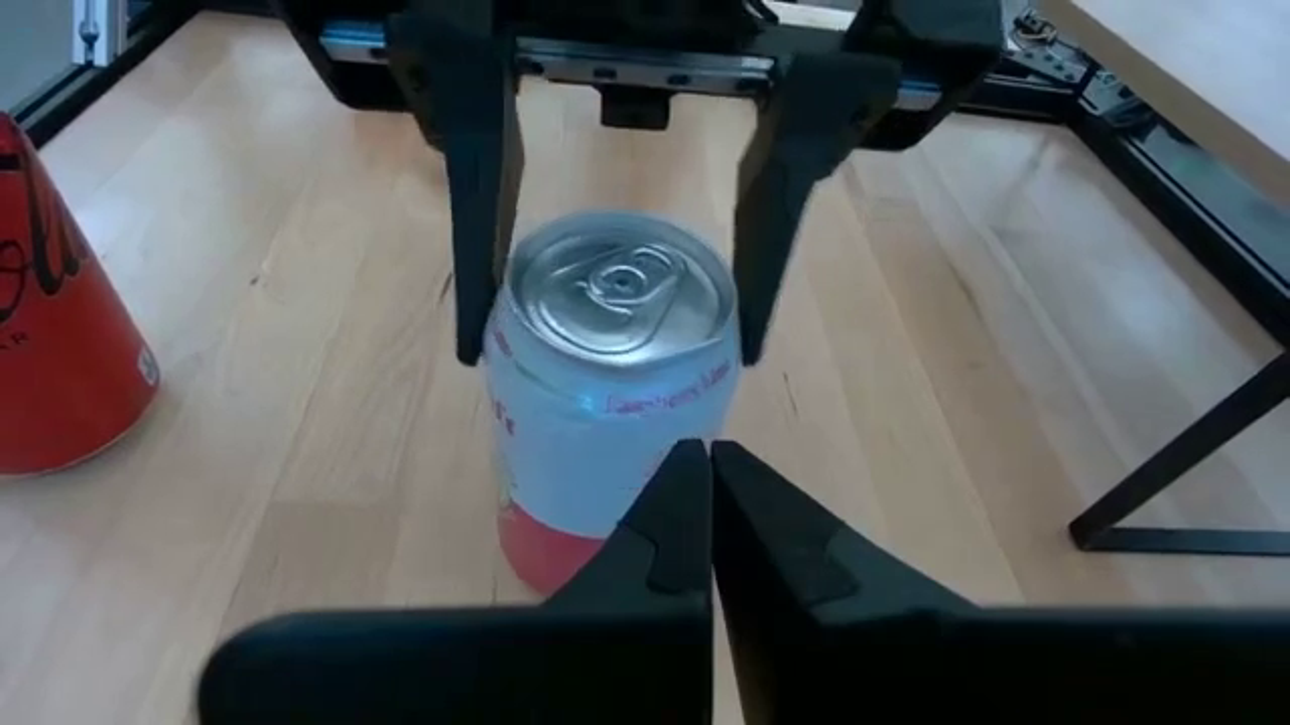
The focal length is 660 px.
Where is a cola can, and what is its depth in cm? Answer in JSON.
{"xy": [611, 339], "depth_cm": 14.3}
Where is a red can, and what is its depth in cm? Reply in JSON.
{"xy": [77, 365], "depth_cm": 20.9}
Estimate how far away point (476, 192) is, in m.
0.150
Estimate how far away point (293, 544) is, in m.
0.223
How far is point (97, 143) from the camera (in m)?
0.360
